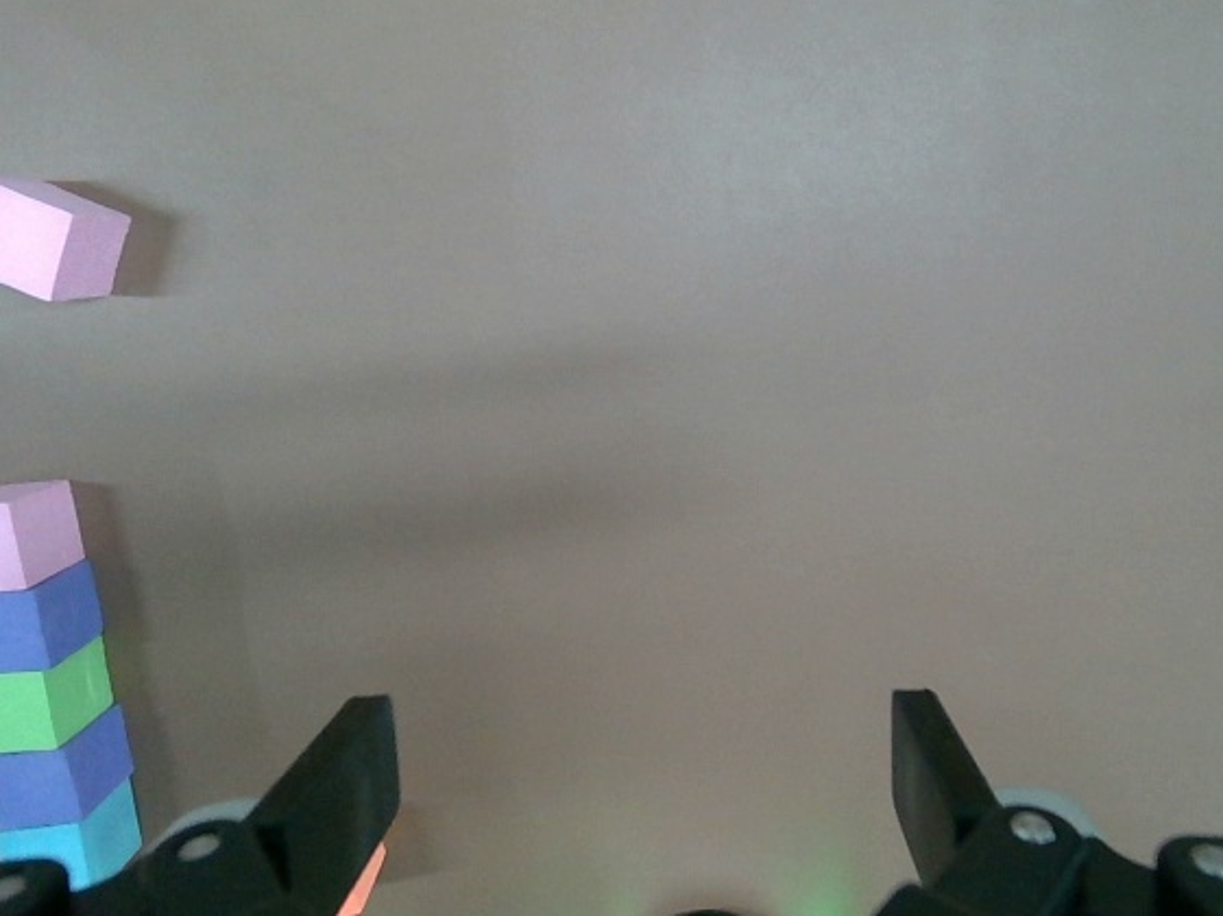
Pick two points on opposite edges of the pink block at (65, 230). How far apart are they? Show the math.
Actual span ≈ 7.1 cm
Edges: (65, 193), (65, 299)
Span in the image = 299 - 193 = 106 px
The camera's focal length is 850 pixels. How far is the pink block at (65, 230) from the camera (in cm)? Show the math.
Depth = focal length · actual span / span in the image = 850 · 7.1 / 106 = 56.9 cm
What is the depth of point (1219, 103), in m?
0.600
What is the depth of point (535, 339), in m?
0.612
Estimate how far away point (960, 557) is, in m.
0.657
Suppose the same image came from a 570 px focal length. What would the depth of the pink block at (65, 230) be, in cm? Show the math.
Depth = focal length · actual span / span in the image = 570 · 7.1 / 106 = 38.2 cm
